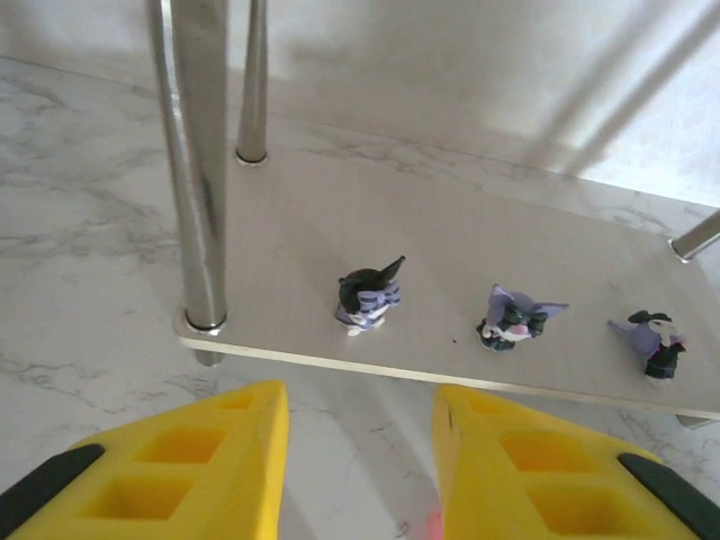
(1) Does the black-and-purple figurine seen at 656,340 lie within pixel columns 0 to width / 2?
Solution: no
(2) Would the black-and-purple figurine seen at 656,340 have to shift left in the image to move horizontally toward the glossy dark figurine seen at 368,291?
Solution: yes
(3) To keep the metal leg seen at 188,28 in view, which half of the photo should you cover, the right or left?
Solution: right
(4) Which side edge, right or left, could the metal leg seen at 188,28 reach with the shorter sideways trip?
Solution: left
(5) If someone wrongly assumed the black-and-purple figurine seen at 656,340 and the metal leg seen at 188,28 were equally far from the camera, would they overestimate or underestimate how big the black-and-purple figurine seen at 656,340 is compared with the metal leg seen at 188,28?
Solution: underestimate
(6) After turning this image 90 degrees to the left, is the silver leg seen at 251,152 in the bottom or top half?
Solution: bottom
